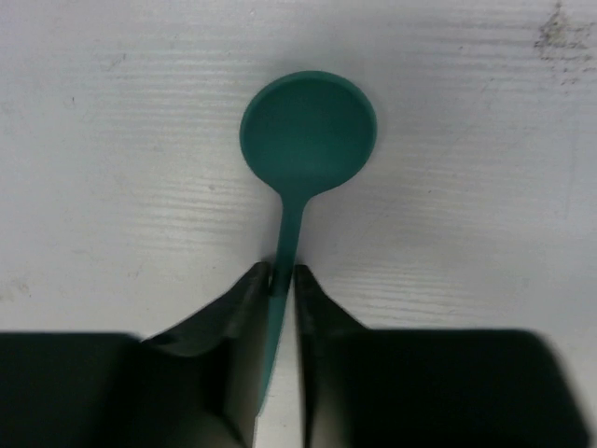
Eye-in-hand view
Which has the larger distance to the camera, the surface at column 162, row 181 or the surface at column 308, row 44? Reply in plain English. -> The surface at column 162, row 181.
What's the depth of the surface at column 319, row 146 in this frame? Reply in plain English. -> 11.3 cm from the camera.
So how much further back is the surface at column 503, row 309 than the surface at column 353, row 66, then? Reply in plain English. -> I'd say 4.4 cm.
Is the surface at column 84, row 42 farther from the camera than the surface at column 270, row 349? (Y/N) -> N
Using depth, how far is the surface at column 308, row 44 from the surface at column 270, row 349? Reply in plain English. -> Just about 12.7 cm.
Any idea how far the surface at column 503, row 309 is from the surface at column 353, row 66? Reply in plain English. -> It comes to 11.8 cm.
